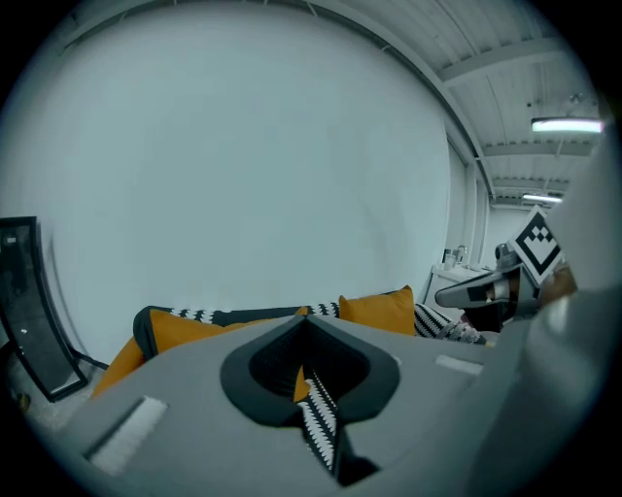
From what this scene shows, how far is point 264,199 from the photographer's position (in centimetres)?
58.3

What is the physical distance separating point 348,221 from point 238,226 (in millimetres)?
523

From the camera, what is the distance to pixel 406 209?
2.932ft

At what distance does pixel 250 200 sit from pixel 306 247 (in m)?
0.322

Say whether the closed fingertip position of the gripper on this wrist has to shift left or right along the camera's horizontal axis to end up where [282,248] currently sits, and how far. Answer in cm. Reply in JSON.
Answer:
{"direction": "left", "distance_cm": 13.4}

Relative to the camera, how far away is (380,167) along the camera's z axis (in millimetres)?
761

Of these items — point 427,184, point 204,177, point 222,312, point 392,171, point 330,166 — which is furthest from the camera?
point 427,184

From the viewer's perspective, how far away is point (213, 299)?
560 millimetres

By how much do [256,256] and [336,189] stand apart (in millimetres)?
494

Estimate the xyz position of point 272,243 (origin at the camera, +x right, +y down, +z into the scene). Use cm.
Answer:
(-16.5, -2.1, 62.3)

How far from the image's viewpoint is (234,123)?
0.475m

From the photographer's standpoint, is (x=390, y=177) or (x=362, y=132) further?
(x=390, y=177)

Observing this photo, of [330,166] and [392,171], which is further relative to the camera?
[392,171]

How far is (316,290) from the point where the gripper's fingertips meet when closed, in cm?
65.0

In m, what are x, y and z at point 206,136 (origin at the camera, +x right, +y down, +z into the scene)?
(-0.433, -0.466, 0.445)

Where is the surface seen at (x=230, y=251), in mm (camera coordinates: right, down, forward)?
(-331, 16, 565)

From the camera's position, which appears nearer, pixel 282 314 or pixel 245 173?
pixel 245 173

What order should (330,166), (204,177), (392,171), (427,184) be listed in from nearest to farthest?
(204,177)
(330,166)
(392,171)
(427,184)

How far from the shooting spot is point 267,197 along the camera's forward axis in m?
0.585

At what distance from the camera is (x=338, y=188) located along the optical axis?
0.692 m

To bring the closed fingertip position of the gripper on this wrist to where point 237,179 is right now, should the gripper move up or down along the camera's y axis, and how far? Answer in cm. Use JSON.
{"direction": "up", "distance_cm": 33.5}

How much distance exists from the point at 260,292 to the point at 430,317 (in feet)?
3.785

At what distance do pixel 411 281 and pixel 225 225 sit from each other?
1.339 metres

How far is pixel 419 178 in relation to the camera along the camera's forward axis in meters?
0.908

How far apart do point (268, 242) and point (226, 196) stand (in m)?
0.257

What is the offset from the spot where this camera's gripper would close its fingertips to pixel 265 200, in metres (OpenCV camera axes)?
(-0.196, -0.253, 0.475)

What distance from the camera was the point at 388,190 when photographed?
0.807 meters
